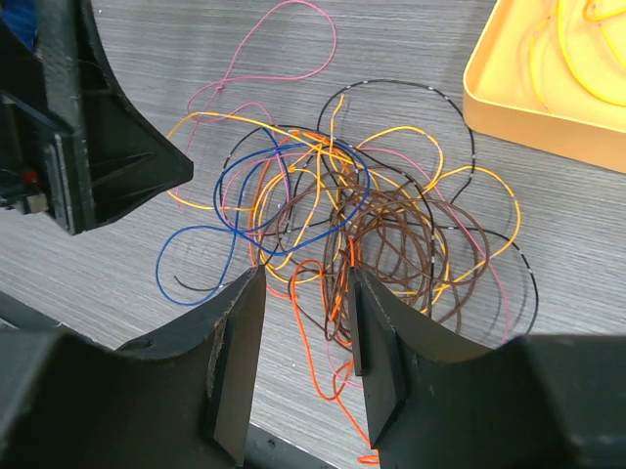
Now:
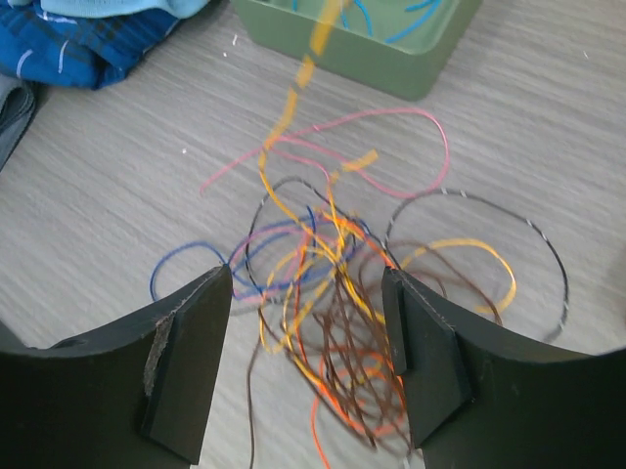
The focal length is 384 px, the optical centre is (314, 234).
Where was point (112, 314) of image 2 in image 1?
[76, 257]
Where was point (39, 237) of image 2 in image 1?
[7, 218]
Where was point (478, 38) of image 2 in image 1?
out of view
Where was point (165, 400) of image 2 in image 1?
on the gripper
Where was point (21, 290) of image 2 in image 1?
[7, 264]
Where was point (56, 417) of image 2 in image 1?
on the gripper
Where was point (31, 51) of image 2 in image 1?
out of view
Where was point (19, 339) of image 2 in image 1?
[17, 300]
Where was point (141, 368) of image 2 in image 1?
on the gripper
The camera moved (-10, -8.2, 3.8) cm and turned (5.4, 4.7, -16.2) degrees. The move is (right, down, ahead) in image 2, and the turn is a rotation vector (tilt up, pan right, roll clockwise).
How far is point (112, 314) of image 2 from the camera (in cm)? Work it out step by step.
In image 1: (76, 257)
Lens distortion: small
Without the rotation = (76, 257) rotated by (-5.4, -4.7, 16.2) degrees = (28, 219)
Disparity in y = 219 − 314 = -95 px
Pixels from centre = 219 − 234 = -15 px
Depth = (focal length × move down − pixels from centre × move ahead) / disparity = (384 × (-8.2) − (-15) × 3.8) / (-95) = (-3148.8 − (-57)) / (-95) = -3091.8 / (-95) = 32.5 cm
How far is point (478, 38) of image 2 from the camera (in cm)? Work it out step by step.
In image 1: out of view, so can't triangulate
Depth by eye ≈ 30.9 cm
